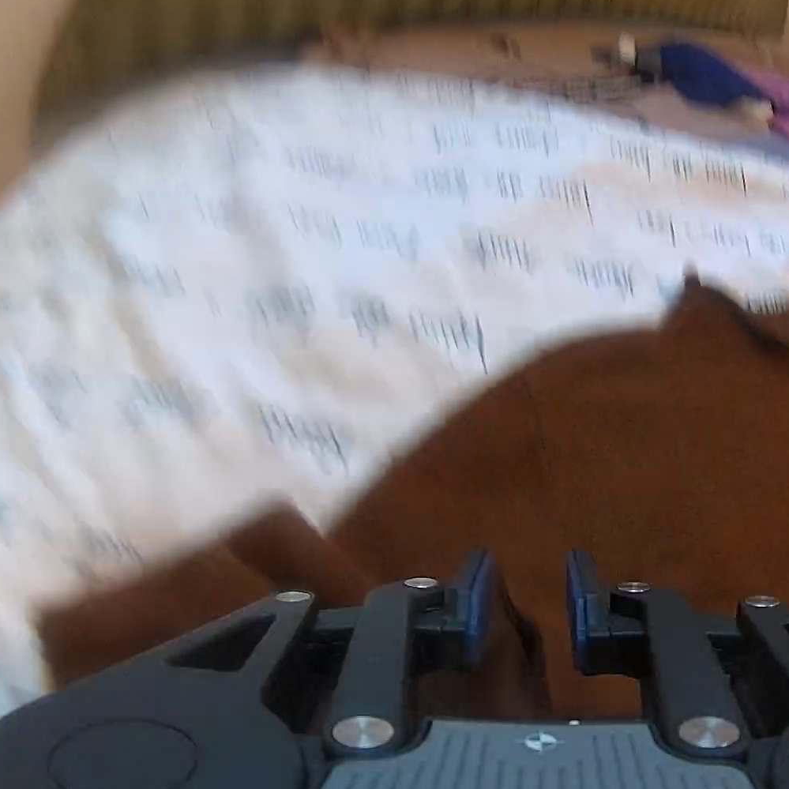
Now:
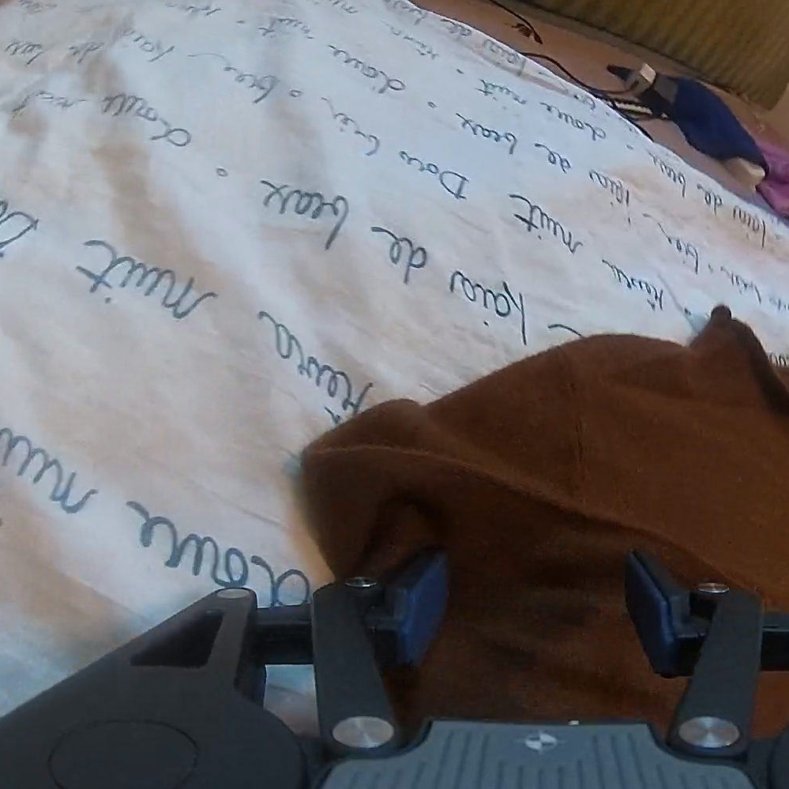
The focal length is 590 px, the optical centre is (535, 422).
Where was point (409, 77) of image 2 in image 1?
[359, 153]
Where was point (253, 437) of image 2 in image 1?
[264, 498]
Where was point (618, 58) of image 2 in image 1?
[602, 42]
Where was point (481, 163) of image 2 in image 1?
[433, 210]
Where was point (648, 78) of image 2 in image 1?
[628, 57]
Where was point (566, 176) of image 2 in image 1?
[518, 198]
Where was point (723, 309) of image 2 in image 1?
[692, 279]
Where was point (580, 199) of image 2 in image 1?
[535, 213]
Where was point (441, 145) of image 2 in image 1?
[394, 206]
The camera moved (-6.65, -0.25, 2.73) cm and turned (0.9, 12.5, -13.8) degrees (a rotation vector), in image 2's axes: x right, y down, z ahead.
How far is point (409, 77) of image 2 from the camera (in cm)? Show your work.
In image 1: (359, 153)
Lens distortion: too large to triangulate
Depth ≈ 27.9 cm
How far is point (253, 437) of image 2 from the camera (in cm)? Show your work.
In image 1: (264, 498)
Lens distortion: too large to triangulate
Depth ≈ 13.8 cm
